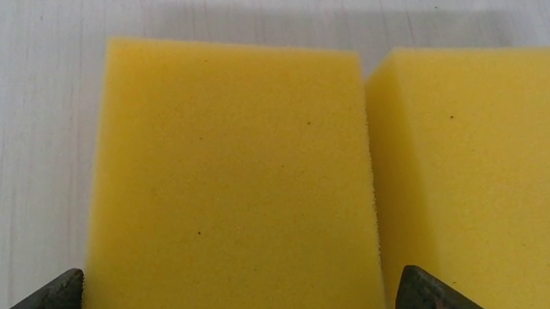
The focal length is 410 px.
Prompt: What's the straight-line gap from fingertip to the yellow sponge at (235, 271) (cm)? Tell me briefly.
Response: It measures 0.7 centimetres.

